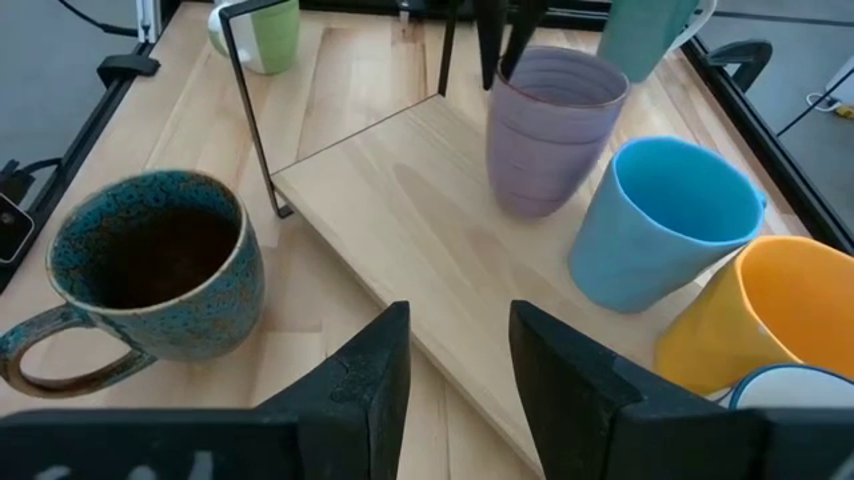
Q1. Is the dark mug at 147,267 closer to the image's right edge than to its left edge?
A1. No.

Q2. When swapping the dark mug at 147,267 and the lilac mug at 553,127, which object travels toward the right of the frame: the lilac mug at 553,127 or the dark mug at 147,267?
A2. The dark mug.

